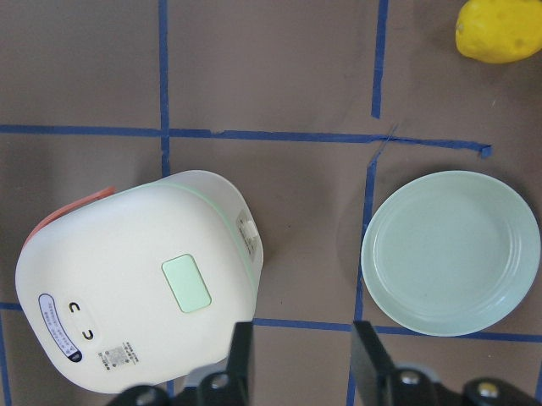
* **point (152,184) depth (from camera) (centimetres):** 32
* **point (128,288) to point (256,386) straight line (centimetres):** 30
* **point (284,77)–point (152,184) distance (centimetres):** 21
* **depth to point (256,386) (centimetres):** 53
